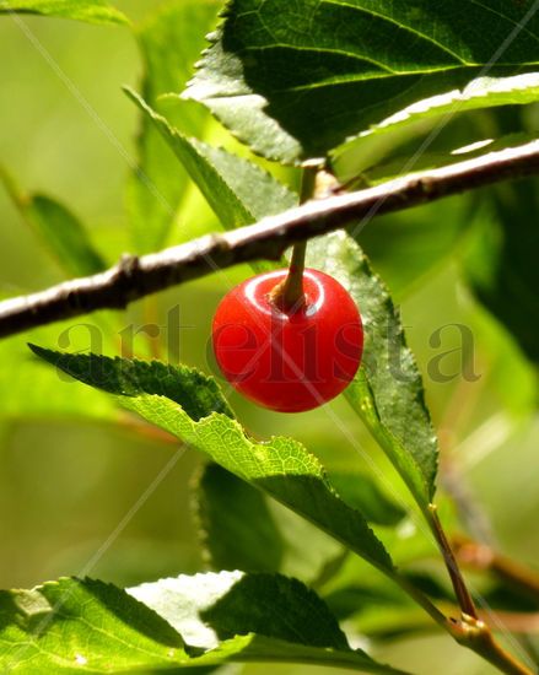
> From this vantage point, how far off is the cherry stem located at (296, 266)?
around 8.4 inches
> Give the depth of the surface at (411, 534) relative to the camera.
around 11.4 inches
> Straight-line distance, the red cherry located at (289, 341) to the cherry stem located at (296, 266)?
around 0.4 inches
